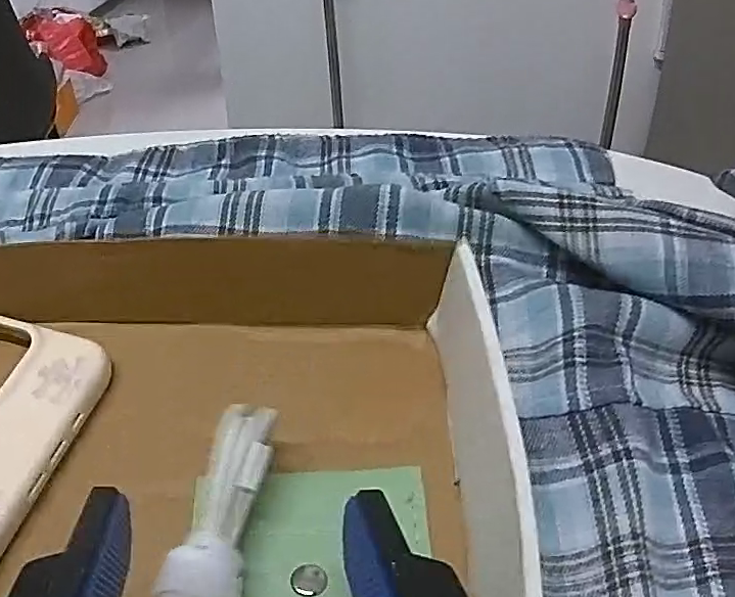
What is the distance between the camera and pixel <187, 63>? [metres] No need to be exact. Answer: 2.40
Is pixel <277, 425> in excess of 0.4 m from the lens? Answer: No
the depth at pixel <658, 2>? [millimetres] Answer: 1099
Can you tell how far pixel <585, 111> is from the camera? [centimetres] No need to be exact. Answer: 127
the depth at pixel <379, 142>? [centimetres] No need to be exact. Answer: 34
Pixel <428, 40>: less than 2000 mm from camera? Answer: Yes
